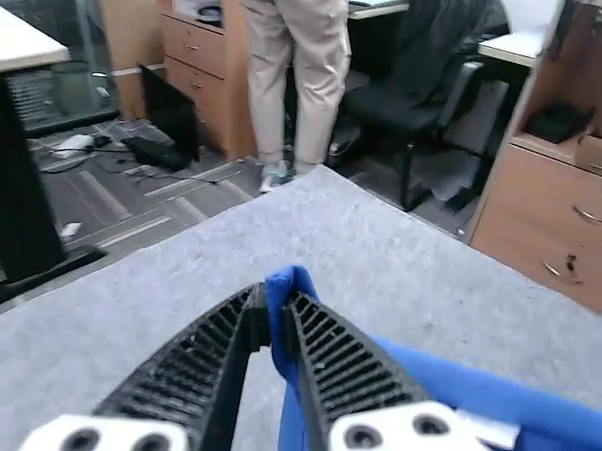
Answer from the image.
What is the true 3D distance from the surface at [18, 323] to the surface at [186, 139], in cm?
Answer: approx. 156.6cm
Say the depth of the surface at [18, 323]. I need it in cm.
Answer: approx. 44.6cm
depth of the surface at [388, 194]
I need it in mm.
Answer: approx. 1722mm
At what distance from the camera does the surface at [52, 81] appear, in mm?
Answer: approx. 2182mm
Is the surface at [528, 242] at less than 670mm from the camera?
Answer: no
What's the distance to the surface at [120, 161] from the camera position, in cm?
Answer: approx. 193.2cm
